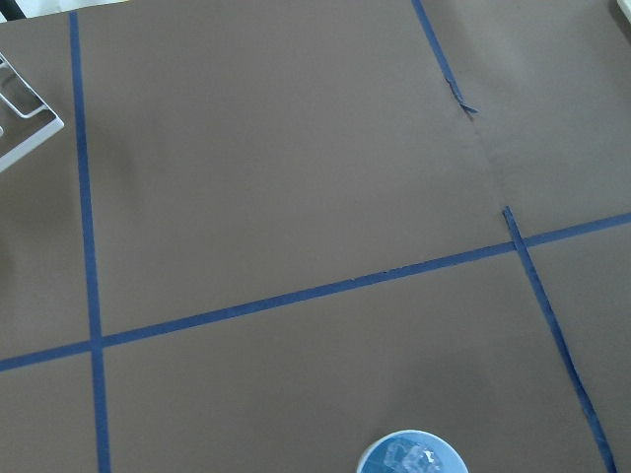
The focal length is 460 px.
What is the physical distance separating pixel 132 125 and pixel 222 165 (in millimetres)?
107

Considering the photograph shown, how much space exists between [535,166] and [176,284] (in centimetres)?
37.9

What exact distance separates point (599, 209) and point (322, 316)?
30.0 cm

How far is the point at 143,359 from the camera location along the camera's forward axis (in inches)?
15.71

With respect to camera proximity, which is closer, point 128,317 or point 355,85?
point 128,317

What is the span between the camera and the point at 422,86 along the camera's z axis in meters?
0.508

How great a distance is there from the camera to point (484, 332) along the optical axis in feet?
1.359

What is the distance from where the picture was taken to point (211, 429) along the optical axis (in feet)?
1.250

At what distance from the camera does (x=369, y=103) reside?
1.633ft

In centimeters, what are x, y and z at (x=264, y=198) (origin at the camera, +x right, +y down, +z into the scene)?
(-5.1, -4.0, 45.5)

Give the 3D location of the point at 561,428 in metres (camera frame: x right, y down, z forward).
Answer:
(0.208, 0.160, 0.387)

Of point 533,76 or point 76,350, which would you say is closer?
point 76,350

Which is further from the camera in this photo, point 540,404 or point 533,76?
point 533,76

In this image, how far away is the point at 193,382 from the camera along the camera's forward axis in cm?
39.3

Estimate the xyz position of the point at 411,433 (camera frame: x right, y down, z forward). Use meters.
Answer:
(0.065, 0.132, 0.311)

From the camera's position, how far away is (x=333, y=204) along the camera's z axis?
0.455 m

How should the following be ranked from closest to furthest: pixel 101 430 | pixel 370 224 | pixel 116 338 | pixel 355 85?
1. pixel 101 430
2. pixel 116 338
3. pixel 370 224
4. pixel 355 85

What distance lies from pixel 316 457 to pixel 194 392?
0.380 feet

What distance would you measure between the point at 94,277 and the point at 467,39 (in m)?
0.478

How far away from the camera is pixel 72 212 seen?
0.445 metres

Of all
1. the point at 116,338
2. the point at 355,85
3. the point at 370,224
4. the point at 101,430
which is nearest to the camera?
the point at 101,430

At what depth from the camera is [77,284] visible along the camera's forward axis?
1.380 feet

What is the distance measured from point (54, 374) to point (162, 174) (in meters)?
0.206
